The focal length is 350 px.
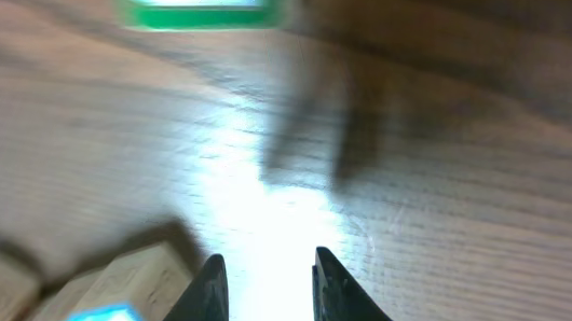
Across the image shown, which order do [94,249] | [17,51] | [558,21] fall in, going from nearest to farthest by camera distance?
[558,21] < [17,51] < [94,249]

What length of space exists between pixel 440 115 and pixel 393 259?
0.166 feet

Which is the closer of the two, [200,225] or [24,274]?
[200,225]

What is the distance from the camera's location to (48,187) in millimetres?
129

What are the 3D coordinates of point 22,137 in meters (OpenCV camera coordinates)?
(-0.096, -0.008, 0.119)

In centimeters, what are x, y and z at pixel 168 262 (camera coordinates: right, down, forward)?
(-4.4, 3.8, 13.0)

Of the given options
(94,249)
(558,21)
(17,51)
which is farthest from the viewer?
(94,249)

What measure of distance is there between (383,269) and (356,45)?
75mm

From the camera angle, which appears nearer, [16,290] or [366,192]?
[366,192]

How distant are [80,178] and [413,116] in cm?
11.5

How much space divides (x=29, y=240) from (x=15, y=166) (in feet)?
0.126

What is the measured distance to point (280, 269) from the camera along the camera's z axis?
12.8 cm

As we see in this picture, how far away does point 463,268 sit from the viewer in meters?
0.116

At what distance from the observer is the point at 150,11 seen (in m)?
0.063

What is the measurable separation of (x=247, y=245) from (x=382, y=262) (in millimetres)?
46

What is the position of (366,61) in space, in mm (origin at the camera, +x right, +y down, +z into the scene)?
(21, -25, 91)

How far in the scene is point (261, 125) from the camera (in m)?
0.104

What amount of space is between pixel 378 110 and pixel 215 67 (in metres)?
0.047

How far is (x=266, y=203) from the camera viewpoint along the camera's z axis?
11.6 centimetres

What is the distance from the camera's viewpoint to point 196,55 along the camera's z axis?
3.81 inches

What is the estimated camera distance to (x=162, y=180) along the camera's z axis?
118mm

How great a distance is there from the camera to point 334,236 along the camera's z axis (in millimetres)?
118

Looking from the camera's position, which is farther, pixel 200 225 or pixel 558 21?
pixel 200 225
